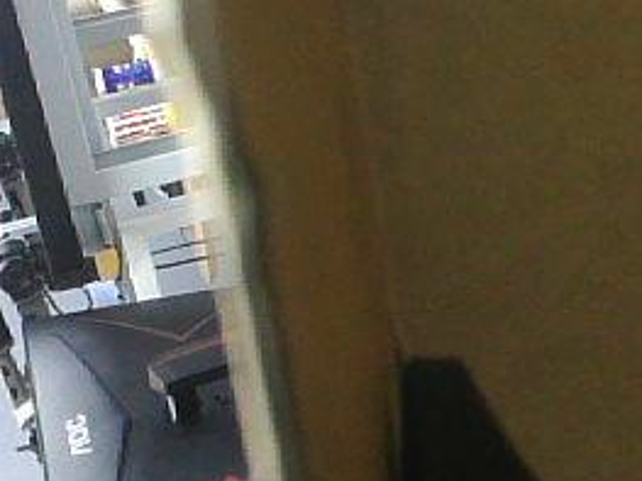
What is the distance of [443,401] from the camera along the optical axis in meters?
0.107

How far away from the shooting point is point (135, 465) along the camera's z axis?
165.9cm

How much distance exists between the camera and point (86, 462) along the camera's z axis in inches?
66.20

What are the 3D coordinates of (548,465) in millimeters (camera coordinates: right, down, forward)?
(31, 30, 165)

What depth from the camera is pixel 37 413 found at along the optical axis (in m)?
1.801

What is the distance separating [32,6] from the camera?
1861 mm

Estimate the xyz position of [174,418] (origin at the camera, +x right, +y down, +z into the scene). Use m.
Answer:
(-0.201, 0.245, 1.714)

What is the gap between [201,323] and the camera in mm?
1934

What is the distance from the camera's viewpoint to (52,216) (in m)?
2.029

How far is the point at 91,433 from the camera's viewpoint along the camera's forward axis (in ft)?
5.701

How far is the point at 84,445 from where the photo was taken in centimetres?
171.3
